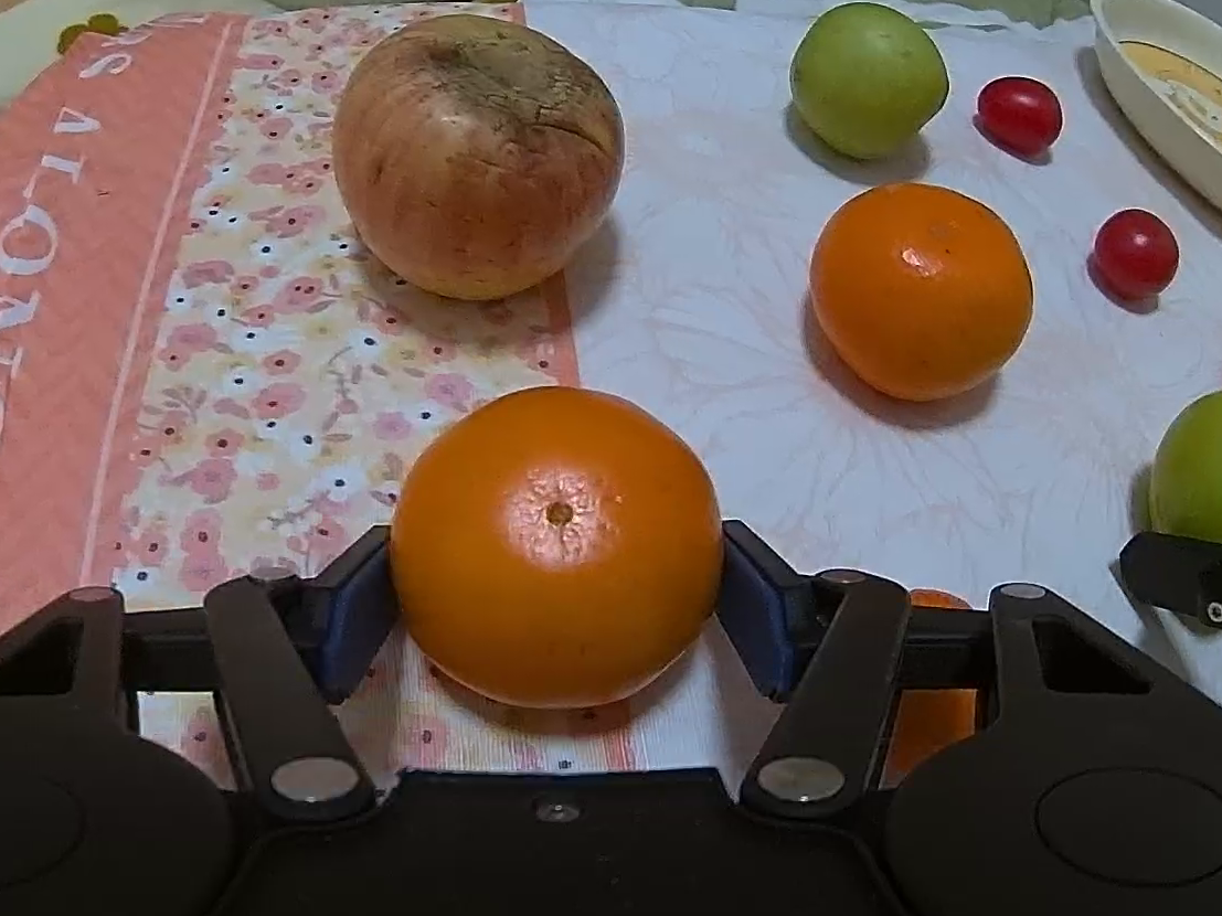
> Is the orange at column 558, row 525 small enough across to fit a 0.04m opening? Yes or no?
No
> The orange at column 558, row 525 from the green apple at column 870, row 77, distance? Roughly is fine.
Approximately 0.19m
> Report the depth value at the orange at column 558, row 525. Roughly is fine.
Approximately 0.12m
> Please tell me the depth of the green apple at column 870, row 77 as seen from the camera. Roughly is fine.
Approximately 0.23m
